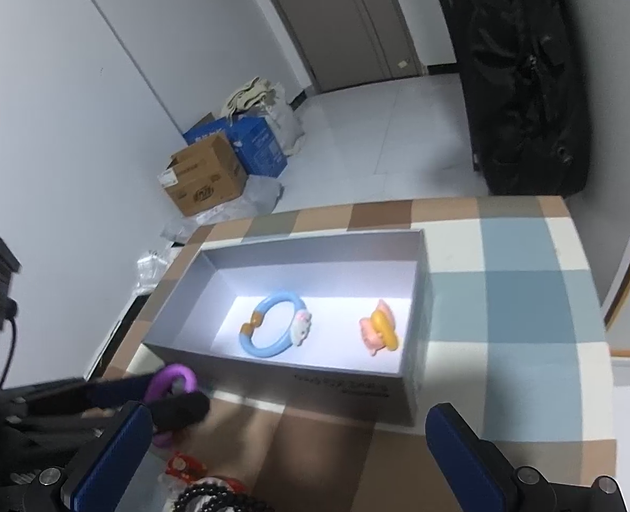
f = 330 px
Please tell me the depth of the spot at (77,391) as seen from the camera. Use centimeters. 14.7 cm
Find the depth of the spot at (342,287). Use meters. 0.241 m
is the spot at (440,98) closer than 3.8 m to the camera yes
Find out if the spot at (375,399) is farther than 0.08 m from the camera yes
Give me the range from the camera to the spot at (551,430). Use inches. 4.9 in
